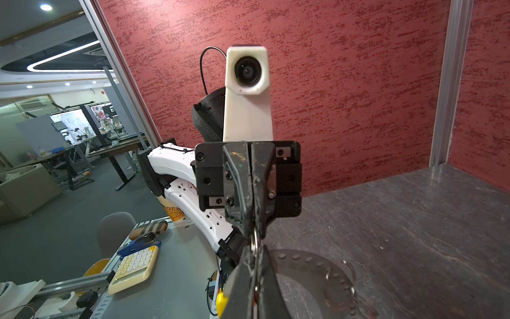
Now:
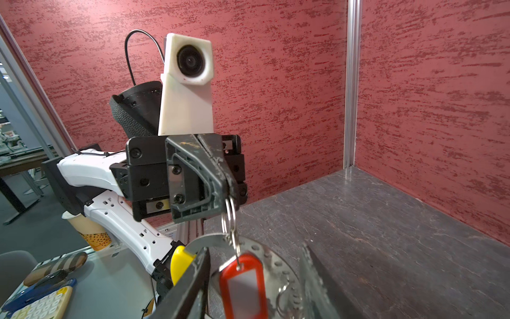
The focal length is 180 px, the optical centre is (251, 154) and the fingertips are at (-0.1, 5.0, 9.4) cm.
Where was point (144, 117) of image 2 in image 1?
[216, 121]
